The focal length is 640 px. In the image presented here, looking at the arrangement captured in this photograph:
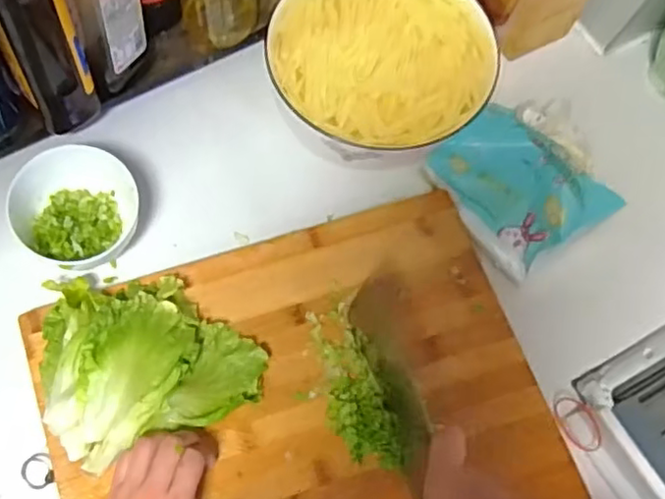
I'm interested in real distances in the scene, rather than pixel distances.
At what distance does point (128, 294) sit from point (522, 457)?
0.358 meters

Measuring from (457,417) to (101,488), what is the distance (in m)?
0.303

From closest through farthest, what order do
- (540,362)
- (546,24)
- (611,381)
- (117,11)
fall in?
(117,11) < (611,381) < (546,24) < (540,362)

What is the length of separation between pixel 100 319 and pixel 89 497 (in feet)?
0.482

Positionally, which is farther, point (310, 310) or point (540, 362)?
point (540, 362)

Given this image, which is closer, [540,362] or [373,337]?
[373,337]

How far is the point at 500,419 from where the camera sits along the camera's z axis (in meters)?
0.561

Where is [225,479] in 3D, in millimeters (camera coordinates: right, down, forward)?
(-87, 189, 501)

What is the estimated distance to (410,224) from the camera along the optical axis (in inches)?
24.66

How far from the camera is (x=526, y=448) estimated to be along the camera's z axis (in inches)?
21.90

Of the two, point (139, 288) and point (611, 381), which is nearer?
point (139, 288)

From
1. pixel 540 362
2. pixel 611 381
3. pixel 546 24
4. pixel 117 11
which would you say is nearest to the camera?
pixel 117 11

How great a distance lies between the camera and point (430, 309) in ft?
1.948

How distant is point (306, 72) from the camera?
57.8 cm

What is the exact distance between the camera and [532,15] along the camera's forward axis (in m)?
0.692

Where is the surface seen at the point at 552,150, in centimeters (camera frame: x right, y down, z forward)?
(18.1, -8.1, 60.4)

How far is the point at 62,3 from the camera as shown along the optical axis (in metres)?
0.498

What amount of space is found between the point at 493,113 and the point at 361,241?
0.538ft

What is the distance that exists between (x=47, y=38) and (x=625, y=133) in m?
0.597

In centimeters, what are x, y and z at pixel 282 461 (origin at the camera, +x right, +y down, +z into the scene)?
(-4.2, 17.7, 51.9)

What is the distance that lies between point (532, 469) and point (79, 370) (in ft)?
1.247

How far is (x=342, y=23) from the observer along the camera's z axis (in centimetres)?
60.1

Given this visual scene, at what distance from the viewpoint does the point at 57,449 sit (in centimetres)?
47.8
